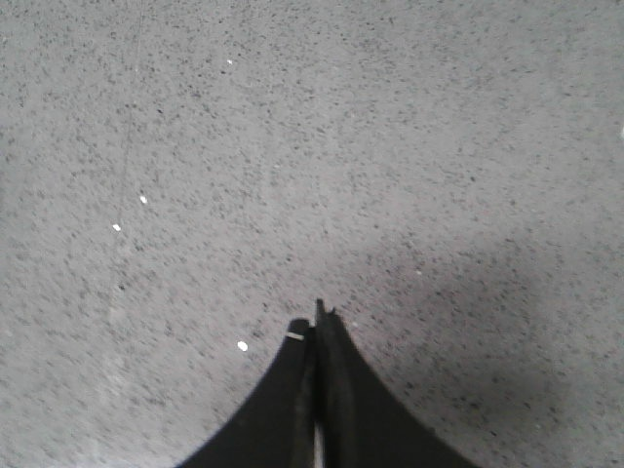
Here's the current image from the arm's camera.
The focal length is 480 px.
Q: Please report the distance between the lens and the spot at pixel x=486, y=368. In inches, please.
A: Roughly 10.3 in.
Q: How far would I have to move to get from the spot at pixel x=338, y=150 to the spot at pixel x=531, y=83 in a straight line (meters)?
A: ~0.141 m
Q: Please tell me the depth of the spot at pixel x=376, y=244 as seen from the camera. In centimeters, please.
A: Roughly 28.8 cm.
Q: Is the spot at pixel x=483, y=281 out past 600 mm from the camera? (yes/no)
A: no
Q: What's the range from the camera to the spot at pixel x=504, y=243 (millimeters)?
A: Roughly 287 mm.
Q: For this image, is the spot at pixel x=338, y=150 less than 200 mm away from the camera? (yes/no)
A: no
